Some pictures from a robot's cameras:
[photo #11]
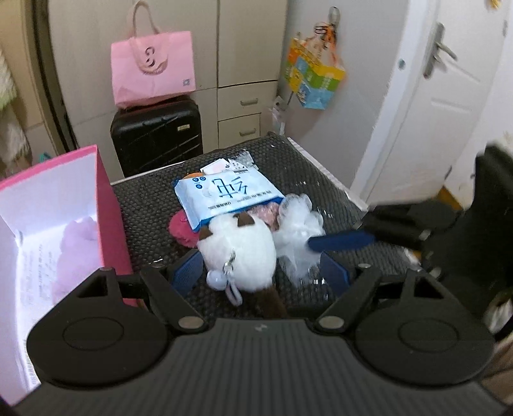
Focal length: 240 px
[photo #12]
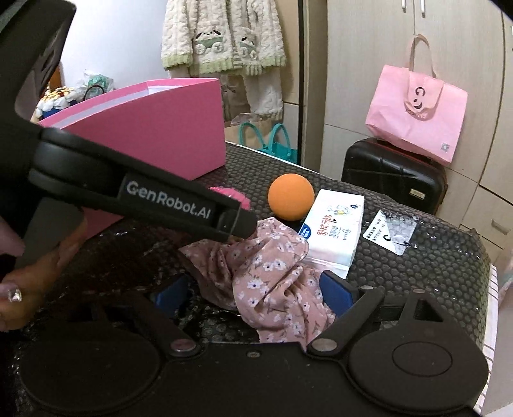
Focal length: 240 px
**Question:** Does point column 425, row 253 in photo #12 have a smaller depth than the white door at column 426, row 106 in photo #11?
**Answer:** yes

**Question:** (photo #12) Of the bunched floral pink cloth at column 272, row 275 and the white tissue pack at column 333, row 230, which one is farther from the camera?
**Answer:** the white tissue pack

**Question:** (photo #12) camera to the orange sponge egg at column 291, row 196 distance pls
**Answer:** roughly 19.3 centimeters

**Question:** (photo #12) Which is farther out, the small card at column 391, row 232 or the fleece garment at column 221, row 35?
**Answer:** the fleece garment

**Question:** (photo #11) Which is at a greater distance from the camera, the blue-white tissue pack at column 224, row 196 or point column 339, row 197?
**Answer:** point column 339, row 197

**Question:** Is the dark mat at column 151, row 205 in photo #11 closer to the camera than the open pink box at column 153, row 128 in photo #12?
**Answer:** no

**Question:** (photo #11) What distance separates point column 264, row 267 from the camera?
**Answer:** roughly 22.2 centimeters

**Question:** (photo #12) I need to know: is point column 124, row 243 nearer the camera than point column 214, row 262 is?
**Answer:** no

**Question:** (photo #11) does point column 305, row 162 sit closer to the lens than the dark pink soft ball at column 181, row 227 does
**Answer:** no

